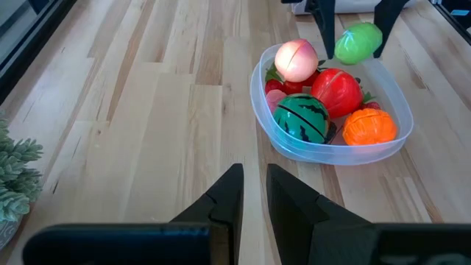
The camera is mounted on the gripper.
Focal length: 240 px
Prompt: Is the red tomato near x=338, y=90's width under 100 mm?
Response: Yes

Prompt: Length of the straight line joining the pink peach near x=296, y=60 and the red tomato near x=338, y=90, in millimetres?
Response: Roughly 59 mm

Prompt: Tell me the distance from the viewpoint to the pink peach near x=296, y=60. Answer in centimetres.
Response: Roughly 27.5 cm

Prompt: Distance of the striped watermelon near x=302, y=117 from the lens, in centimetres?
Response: Roughly 23.8 cm

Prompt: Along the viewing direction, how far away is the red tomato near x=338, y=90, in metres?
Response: Roughly 0.253 m

